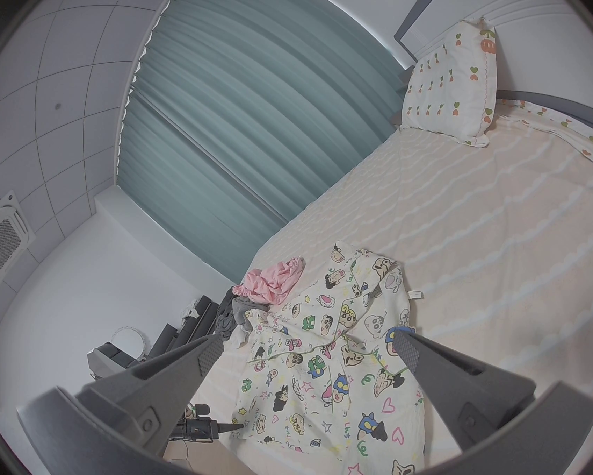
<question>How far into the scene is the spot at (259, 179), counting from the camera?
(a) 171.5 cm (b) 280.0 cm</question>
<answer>a</answer>
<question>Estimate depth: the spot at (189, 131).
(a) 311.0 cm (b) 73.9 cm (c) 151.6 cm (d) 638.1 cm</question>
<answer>c</answer>
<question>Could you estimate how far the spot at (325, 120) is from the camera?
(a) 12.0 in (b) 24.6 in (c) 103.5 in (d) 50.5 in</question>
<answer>d</answer>
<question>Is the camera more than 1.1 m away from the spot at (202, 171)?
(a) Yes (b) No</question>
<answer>a</answer>
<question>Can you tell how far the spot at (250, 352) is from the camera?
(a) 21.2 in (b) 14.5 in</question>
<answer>a</answer>
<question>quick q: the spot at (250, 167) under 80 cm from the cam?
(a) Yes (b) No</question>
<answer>b</answer>
